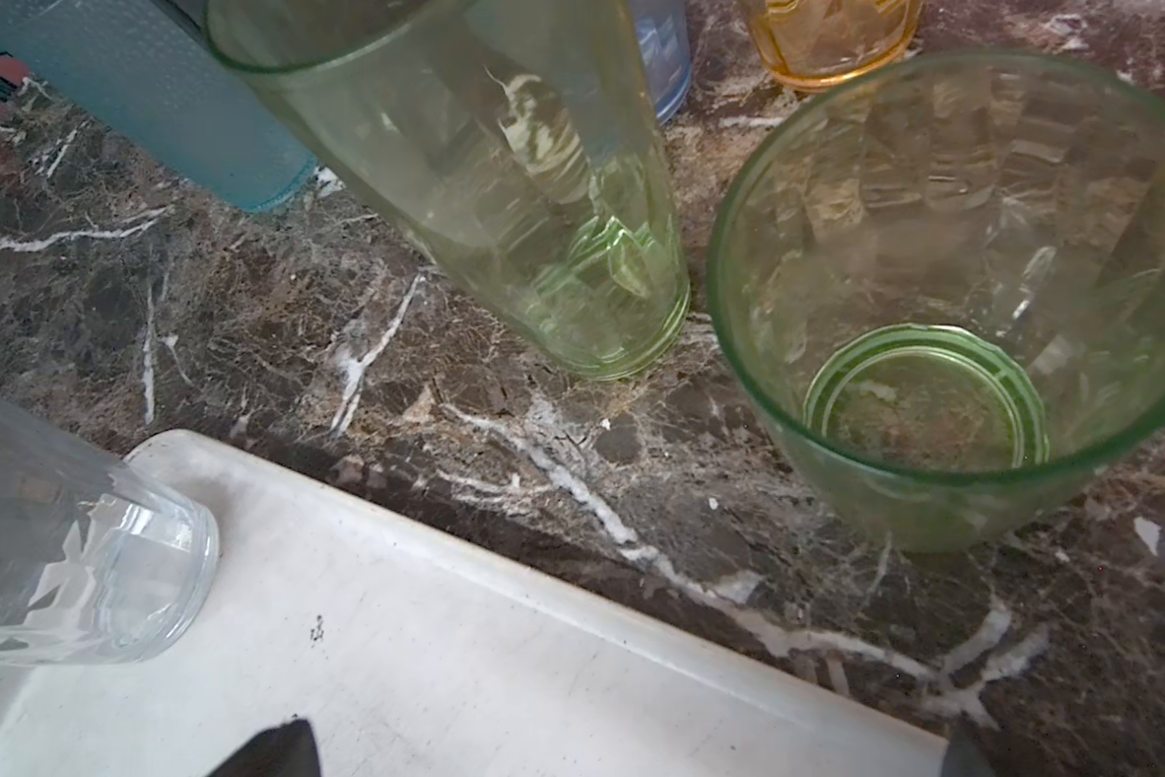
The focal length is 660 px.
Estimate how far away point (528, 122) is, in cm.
13.5
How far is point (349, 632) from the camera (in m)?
0.23
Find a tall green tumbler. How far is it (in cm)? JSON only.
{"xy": [418, 17], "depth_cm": 10.9}
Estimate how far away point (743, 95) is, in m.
0.27
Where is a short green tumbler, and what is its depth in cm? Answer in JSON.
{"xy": [970, 293], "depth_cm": 18.1}
